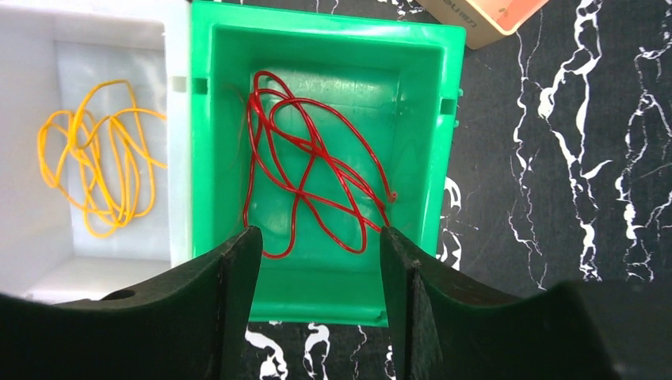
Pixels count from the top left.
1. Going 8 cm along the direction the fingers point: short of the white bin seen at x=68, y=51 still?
Yes
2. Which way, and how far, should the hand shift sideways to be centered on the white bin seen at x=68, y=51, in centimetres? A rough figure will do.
16 cm to the left
